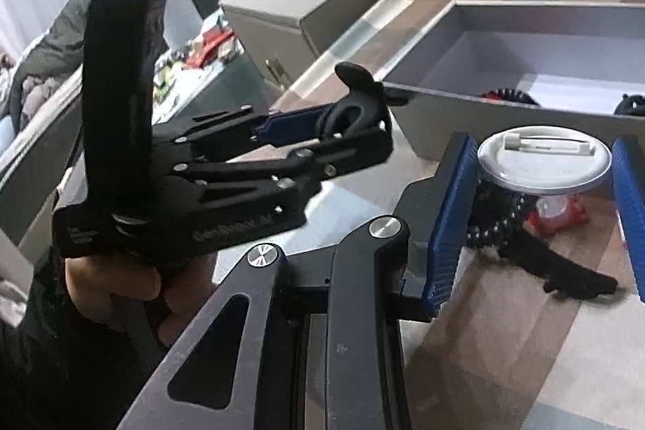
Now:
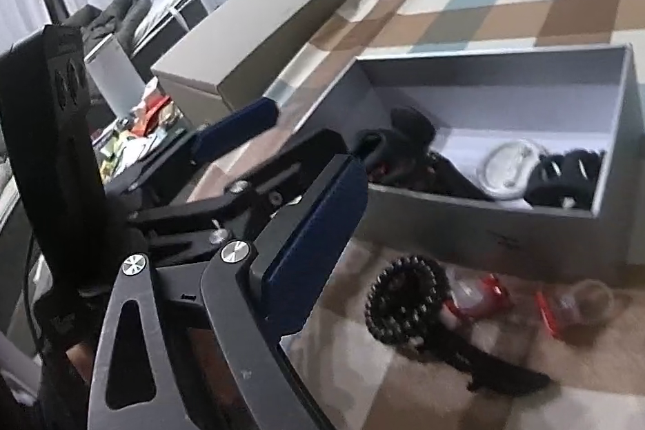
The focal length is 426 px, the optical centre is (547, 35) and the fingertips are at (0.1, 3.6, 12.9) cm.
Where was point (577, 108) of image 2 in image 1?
out of view
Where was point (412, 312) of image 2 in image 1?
[501, 218]
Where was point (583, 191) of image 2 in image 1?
out of view
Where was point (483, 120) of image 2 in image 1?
[571, 66]
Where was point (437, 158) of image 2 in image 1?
[523, 97]
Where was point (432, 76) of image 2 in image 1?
[525, 24]
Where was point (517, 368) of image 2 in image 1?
[592, 273]
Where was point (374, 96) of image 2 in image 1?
[466, 40]
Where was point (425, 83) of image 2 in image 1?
[517, 30]
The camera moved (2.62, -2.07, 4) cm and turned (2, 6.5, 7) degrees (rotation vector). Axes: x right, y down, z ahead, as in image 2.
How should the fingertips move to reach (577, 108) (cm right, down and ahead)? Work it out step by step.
Match in image 1: out of view, so can't triangulate
Estimated depth ~ 23.4 cm
Right of the camera = (x - centre x) * depth / focal length = (577 - 547) * 23.4 / 426 = 1.6 cm
Down from the camera = (y - centre y) * depth / focal length = (108 - 35) * 23.4 / 426 = 4.0 cm
From the fingertips = (right, down, depth) - fingertips = (1.6, 4.0, 23.4) - (0.1, 3.6, 12.9) = (1.5, 0.4, 10.5) cm
Between the fingers? no
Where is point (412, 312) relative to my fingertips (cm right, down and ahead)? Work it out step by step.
Match in image 1: (501, 218)
Lens distortion: too large to triangulate
Estimated depth ~ 15.4 cm
Right of the camera ~ -6.0 cm
Down from the camera ~ 12.4 cm
From the fingertips = (right, down, depth) - fingertips = (-6.0, 12.4, 15.4) - (0.1, 3.6, 12.9) = (-6.1, 8.8, 2.5) cm
Between the fingers? no
